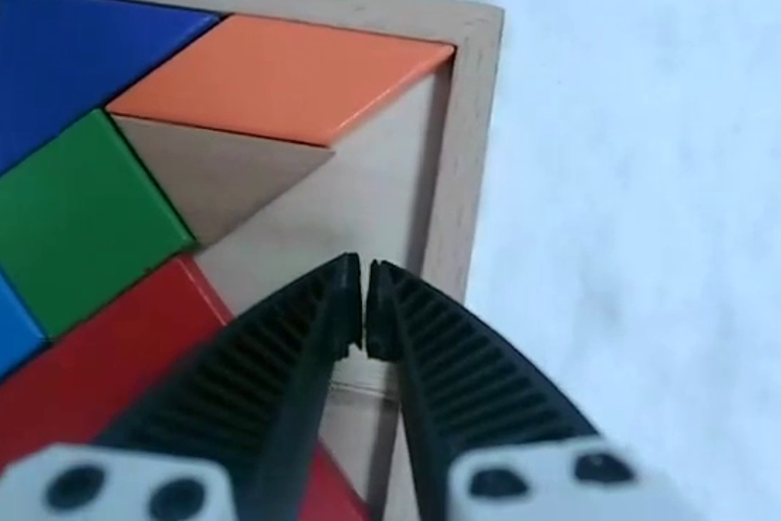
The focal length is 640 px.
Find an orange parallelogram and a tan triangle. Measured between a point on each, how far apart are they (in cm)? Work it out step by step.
Orange parallelogram: pixel (283, 82), depth ≈ 14.7 cm
Tan triangle: pixel (214, 174), depth ≈ 14.5 cm
Gap across the image ≈ 2.6 cm
Depth gap = 14.7 - 14.5 = 0.2 cm
Distance = √(gap across the image² + depth gap²) = √(2.6² + 0.2²) = 2.6 cm
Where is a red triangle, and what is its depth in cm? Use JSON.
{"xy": [106, 378], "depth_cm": 13.4}
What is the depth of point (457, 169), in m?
0.150
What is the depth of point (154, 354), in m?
0.136
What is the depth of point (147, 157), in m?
0.144
